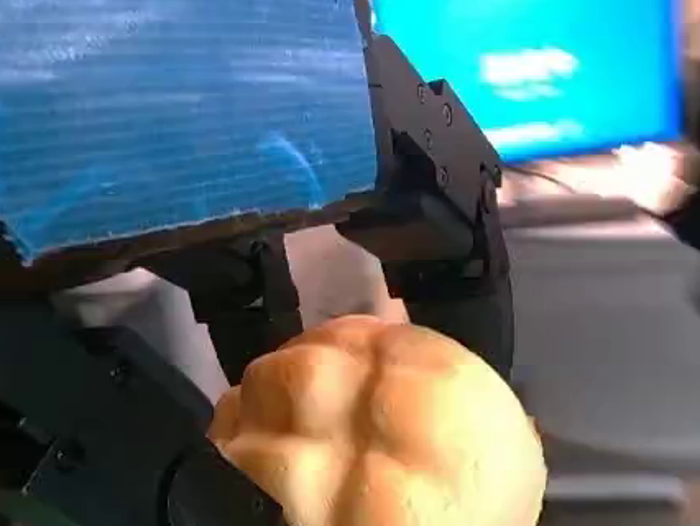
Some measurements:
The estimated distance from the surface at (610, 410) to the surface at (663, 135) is 0.555 metres.
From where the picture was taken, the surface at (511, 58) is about 1.217 metres away.
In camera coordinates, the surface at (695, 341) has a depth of 0.965 metres.
